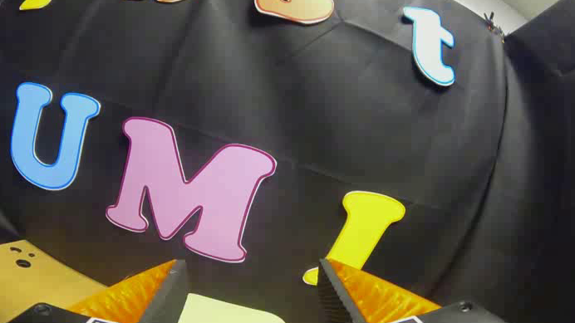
1. Depth of the spot at pixel x=250, y=90 from the viewer? Round it.
55 cm.
2. Depth of the spot at pixel x=186, y=214 from the viewer? Round it.
55 cm.
3. Depth of the spot at pixel x=121, y=116 from the viewer? Round it.
52 cm.
4. Depth of the spot at pixel x=193, y=233 from the viewer? Round it.
56 cm.
5. Depth of the spot at pixel x=90, y=190 from the viewer? Round it.
53 cm.
6. Depth of the spot at pixel x=28, y=131 from the viewer? Round it.
44 cm.
7. Quick one: depth of the spot at pixel x=241, y=286? Round it.
60 cm.
